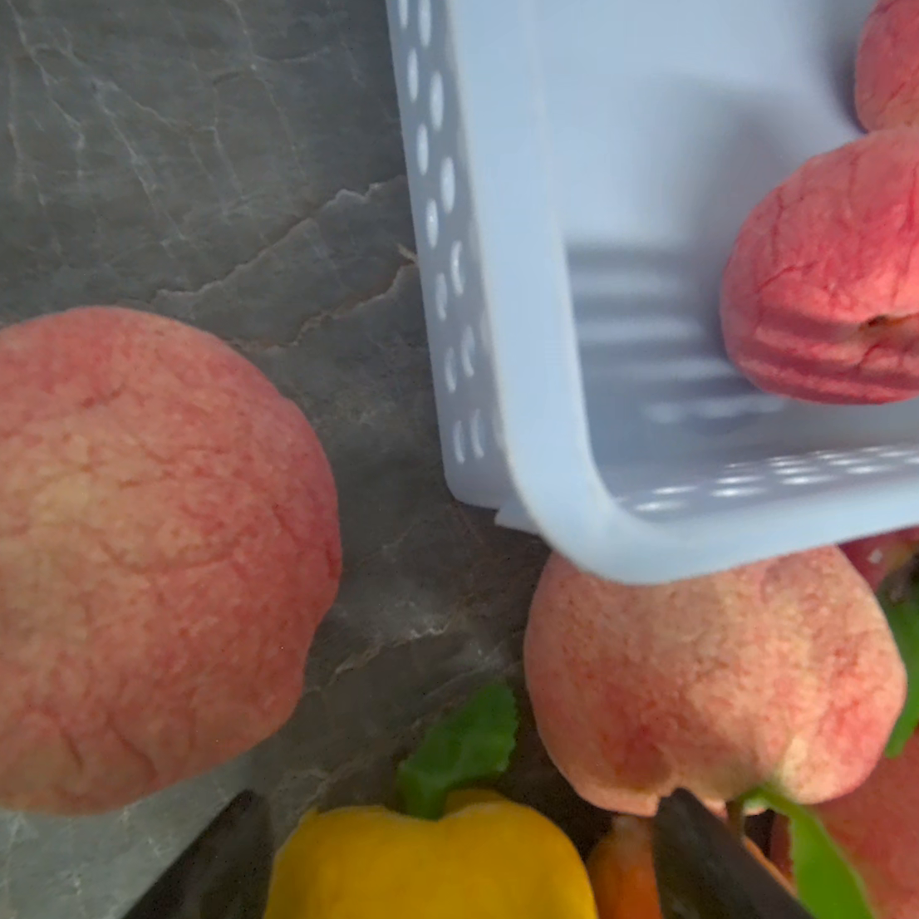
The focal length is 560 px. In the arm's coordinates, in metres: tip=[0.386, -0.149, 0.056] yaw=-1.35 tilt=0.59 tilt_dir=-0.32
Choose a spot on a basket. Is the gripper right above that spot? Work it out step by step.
Basket: pixel (606, 120)
Going straight down, the gripper lands at: (397, 714)
Offset right in the picture ≈ 0.057 m
Offset up in the picture ≈ 0.151 m
Picture right, in the arm's axes = (cos(yaw), sin(yaw)) = (cos(-1.35), sin(-1.35)) = (0.219, -0.976)
Picture up, in the arm's axes = (-sin(yaw), cos(yaw)) = (0.976, 0.219)
Move = offset right × picture right + offset up × picture up = 0.057 × (0.219, -0.976) + 0.151 × (0.976, 0.219) = (0.160, -0.023) m
Goal = tip + move = (0.386, -0.149) + (0.160, -0.023) = (0.546, -0.172) m
Length of the move = √(0.160² + (-0.023)²) = 0.162 m
Lined up (within 0.02 m)? 0.162 ≥ 0.02, so no
